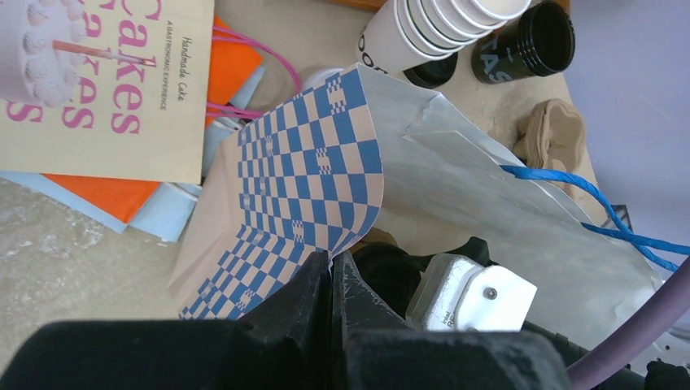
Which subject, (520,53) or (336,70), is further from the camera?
(520,53)

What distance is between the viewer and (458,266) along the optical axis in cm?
16.3

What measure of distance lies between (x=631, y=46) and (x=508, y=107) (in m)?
0.23

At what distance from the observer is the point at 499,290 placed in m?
0.16

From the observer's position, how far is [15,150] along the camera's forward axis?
0.899ft

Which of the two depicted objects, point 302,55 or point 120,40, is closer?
point 120,40

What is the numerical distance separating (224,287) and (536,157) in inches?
18.10

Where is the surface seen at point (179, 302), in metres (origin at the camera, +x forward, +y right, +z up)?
(0.334, -0.165, -0.100)

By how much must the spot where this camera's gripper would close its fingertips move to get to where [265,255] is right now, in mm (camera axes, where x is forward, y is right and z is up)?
(69, -45, -10)

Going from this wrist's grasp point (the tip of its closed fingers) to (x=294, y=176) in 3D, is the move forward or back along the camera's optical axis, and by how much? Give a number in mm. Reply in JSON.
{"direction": "forward", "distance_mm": 40}

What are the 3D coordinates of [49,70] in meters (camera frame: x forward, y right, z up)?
(0.282, -0.245, 0.104)

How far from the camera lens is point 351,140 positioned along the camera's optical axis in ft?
0.48

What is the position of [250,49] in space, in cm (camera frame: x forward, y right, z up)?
(35.2, -10.1, 15.0)

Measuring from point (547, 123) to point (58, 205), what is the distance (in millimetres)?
588

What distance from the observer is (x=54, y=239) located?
1.007 feet

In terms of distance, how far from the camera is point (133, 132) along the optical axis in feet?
1.00

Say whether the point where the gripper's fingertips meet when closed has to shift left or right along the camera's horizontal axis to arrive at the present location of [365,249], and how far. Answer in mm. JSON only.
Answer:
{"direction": "right", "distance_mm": 22}

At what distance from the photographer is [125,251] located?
331 millimetres

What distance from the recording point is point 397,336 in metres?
0.03

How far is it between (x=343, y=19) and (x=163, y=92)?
9.08 inches

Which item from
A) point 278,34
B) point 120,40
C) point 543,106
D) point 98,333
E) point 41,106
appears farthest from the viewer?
point 543,106

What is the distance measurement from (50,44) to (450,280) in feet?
1.16

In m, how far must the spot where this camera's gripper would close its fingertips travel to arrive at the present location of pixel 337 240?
0.01

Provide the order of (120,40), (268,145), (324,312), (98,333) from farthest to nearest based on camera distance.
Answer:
(120,40), (268,145), (324,312), (98,333)

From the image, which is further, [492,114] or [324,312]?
[492,114]

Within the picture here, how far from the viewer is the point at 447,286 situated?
162mm

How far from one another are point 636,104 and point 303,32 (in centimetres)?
57.9
